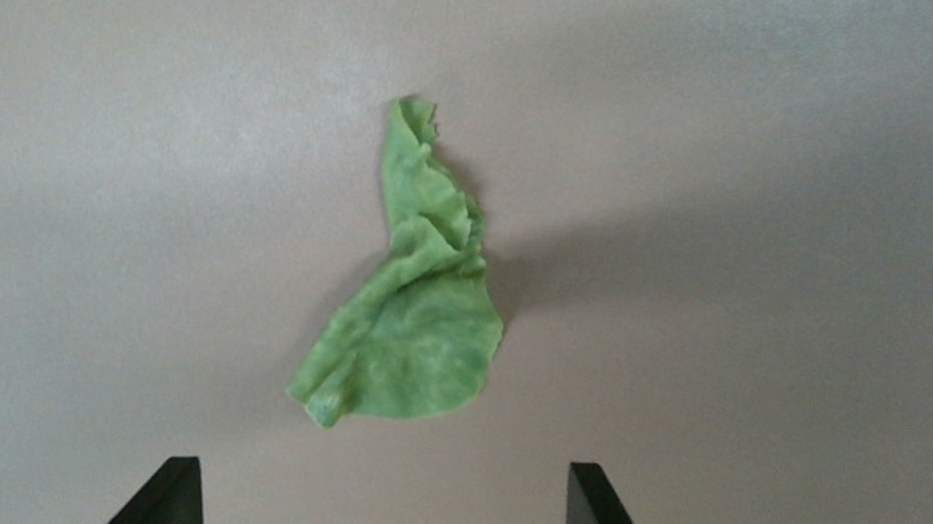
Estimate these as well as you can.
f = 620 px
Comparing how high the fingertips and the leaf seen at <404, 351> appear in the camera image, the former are lower.
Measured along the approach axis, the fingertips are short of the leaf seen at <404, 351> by 122mm.
